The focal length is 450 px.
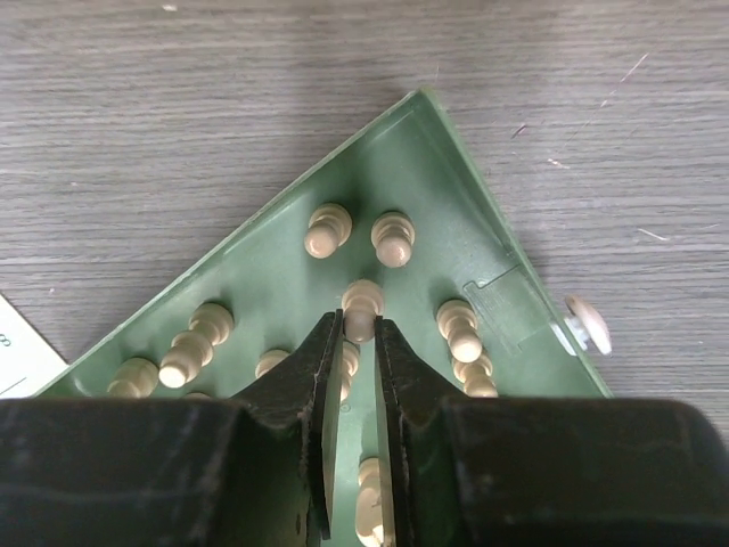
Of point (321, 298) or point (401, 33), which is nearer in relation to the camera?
point (401, 33)

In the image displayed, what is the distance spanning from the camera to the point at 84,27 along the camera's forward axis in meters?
0.150

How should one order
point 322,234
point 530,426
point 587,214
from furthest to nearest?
point 587,214
point 322,234
point 530,426

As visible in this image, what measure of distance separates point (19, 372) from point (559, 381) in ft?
0.788

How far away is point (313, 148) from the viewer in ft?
0.528

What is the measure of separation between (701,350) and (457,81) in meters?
0.150

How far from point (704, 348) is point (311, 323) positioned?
0.164 m

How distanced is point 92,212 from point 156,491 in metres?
0.175

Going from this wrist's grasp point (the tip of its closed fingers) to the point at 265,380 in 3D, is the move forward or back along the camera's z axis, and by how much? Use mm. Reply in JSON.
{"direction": "back", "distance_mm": 60}

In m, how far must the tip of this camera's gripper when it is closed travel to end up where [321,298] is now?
0.036

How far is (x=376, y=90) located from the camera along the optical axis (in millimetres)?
153

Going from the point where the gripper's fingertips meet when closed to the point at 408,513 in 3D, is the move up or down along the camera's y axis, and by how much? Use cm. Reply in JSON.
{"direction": "down", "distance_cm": 1.7}

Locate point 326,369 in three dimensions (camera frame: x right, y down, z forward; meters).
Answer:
(-0.009, 0.021, 0.096)

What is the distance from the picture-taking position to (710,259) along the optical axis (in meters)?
0.170

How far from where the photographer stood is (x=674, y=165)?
0.520ft

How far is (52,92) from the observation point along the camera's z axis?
15.8 centimetres

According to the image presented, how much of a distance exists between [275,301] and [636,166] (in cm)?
14.5

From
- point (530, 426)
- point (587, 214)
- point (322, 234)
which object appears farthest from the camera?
point (587, 214)

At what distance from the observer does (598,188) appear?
16.2 cm

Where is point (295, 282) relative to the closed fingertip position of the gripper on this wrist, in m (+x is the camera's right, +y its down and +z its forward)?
(-0.025, -0.014, 0.029)

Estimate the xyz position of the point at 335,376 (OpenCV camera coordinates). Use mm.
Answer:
(-8, 26, 113)

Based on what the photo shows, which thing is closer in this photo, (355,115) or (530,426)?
(530,426)

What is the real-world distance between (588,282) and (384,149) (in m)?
0.095

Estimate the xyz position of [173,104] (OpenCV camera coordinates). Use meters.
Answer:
(-0.069, -0.060, 0.158)

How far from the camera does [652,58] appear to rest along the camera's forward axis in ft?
0.481

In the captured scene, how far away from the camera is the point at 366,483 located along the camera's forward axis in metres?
0.198

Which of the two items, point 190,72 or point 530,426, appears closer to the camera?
point 530,426
